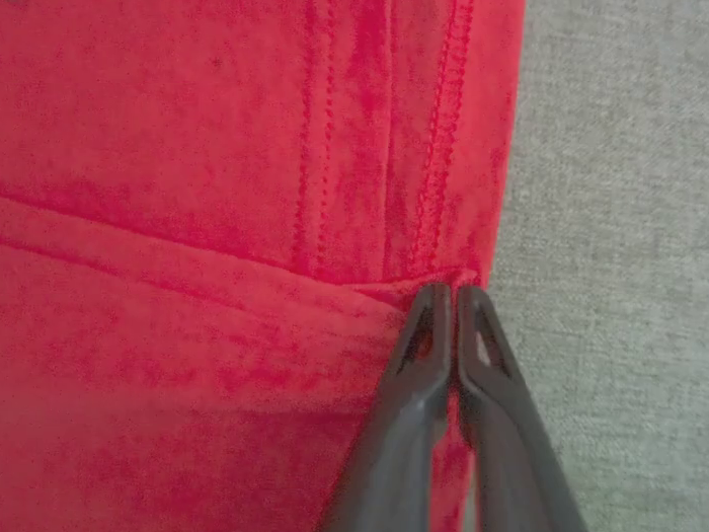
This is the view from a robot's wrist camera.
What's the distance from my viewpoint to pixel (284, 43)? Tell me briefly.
That's 10.3 cm.
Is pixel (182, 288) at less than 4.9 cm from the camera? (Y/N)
N
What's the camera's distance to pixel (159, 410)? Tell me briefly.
Somewhere near 9.7 cm.
